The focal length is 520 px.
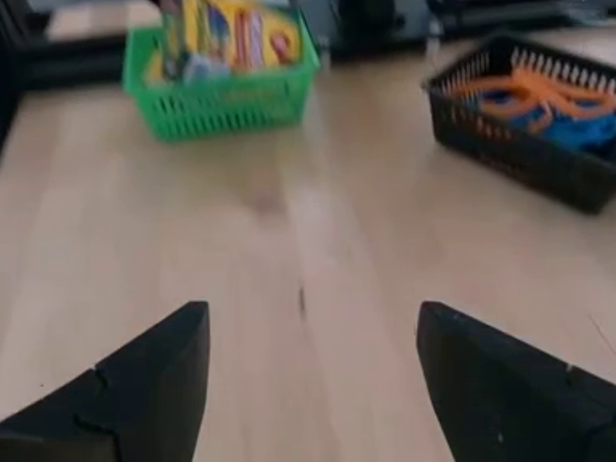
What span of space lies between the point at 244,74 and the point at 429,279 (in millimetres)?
207

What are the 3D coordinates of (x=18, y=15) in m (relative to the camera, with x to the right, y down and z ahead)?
(-0.297, -0.222, 0.515)

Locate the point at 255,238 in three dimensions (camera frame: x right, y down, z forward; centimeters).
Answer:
(-3.6, 0.5, 36.0)

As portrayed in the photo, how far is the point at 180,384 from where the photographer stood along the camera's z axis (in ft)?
0.260

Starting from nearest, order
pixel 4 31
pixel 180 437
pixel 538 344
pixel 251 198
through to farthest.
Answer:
pixel 180 437, pixel 538 344, pixel 251 198, pixel 4 31

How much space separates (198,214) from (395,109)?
19.9cm

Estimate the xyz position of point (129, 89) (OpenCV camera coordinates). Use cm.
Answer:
(-13.8, -10.9, 39.3)

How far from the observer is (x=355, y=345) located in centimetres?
30.2

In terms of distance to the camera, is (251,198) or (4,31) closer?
(251,198)

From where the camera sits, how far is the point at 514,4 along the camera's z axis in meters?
0.566

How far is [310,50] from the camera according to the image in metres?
0.420

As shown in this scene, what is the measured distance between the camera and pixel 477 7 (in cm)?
56.2

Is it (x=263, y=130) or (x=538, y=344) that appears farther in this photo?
(x=263, y=130)

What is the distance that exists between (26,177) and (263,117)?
201mm

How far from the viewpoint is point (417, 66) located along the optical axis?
50.5 cm

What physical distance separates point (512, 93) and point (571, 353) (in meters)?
0.196

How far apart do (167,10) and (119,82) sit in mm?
102

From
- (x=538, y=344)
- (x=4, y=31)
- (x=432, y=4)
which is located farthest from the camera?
(x=432, y=4)

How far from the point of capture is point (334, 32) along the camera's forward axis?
0.506m

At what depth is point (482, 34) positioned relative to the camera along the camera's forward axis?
53.6 centimetres

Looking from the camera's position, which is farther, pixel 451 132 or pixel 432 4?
pixel 432 4

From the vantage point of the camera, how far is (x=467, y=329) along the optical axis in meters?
0.092

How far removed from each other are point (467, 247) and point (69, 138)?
34.0cm
